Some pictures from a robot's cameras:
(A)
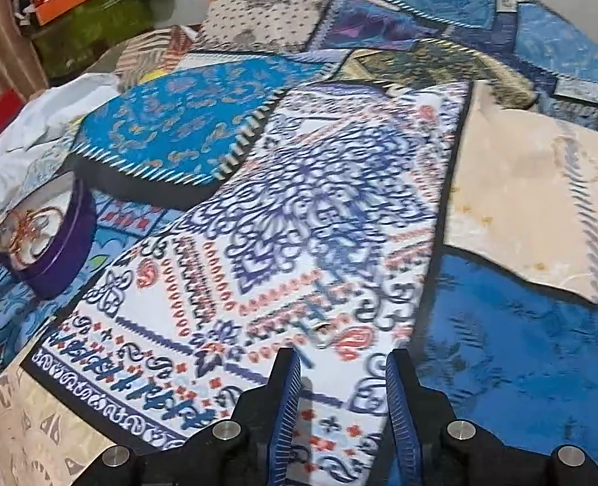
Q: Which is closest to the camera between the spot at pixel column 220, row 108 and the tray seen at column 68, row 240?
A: The nearer to the camera, of the spot at pixel column 220, row 108 and the tray seen at column 68, row 240, is the tray seen at column 68, row 240.
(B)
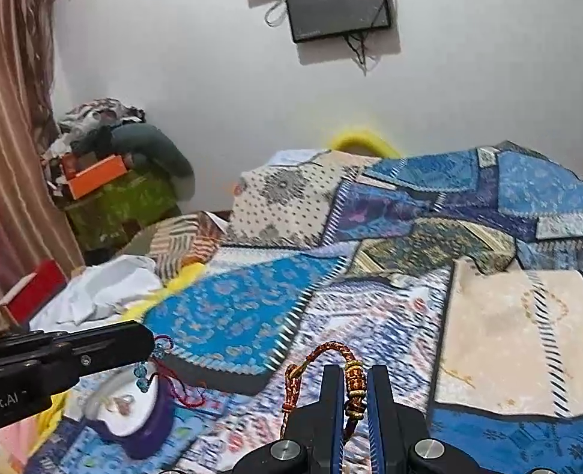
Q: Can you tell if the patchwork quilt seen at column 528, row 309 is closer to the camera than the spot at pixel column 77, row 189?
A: yes
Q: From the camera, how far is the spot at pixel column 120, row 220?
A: The distance from the camera to the spot at pixel column 120, row 220 is 1609 mm.
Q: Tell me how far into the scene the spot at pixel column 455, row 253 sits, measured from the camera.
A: The estimated depth of the spot at pixel column 455, row 253 from the camera is 488 mm.
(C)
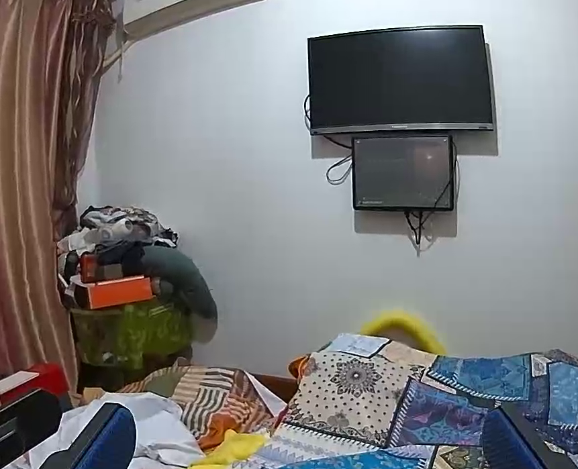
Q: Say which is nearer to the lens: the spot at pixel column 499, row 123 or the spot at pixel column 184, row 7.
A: Measured from the camera, the closer of the spot at pixel column 499, row 123 and the spot at pixel column 184, row 7 is the spot at pixel column 499, row 123.
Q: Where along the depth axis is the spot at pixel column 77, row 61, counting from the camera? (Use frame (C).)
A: The spot at pixel column 77, row 61 sits 1985 mm from the camera.
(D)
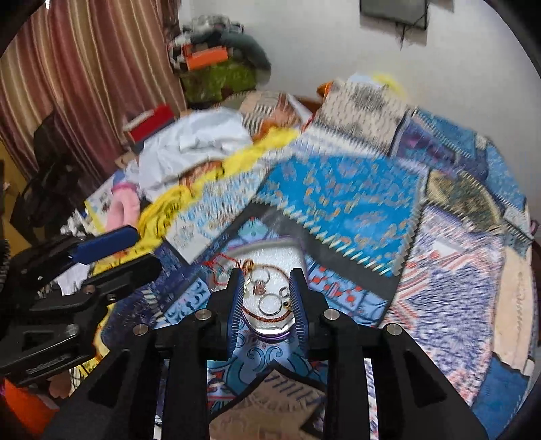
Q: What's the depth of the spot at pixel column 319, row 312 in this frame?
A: The distance from the camera to the spot at pixel column 319, row 312 comes out to 81 mm.
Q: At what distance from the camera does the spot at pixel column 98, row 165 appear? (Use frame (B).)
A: The depth of the spot at pixel column 98, row 165 is 1503 mm.
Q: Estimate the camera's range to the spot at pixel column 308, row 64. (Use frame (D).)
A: The spot at pixel column 308, row 64 appears at a camera distance of 1139 mm.
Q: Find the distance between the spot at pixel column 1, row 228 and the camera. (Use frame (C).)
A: In camera coordinates, the spot at pixel column 1, row 228 has a depth of 1604 mm.
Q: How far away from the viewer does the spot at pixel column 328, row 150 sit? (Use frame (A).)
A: The camera sees the spot at pixel column 328, row 150 at a depth of 208 mm.
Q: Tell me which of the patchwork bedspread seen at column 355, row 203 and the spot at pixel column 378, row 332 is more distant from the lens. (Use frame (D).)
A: Depth comparison of the patchwork bedspread seen at column 355, row 203 and the spot at pixel column 378, row 332: the farther is the patchwork bedspread seen at column 355, row 203.
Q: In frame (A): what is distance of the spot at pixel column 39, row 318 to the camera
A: Along the camera's viewing axis, the spot at pixel column 39, row 318 is 212 mm out.
